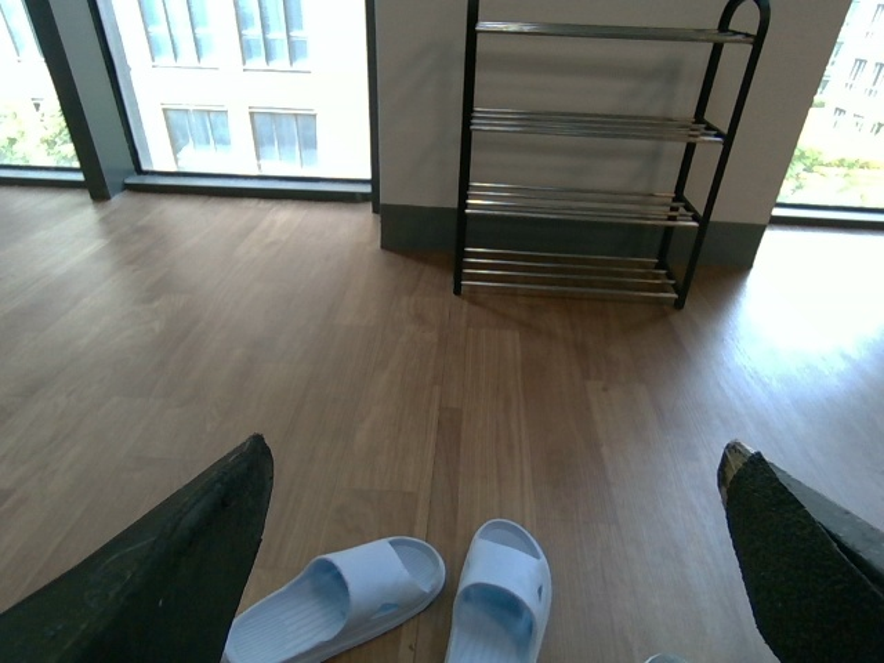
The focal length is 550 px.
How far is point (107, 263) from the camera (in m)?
1.410
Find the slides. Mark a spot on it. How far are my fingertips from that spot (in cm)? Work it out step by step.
Where the fingertips would meet: pixel (489, 454), depth ≈ 10.2 cm
Slides: pixel (502, 598), depth ≈ 60.9 cm
Forward = object depth - fingertip depth = 60.9 - 10.2 = 50.7 cm
Right of the fingertips ≈ 5.9 cm
Down from the fingertips ≈ 26.8 cm
Distance = √(forward² + right² + down²) = √(50.7² + 5.9² + 26.8²) = 57.7 cm
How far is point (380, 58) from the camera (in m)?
1.233
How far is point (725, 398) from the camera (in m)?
0.926
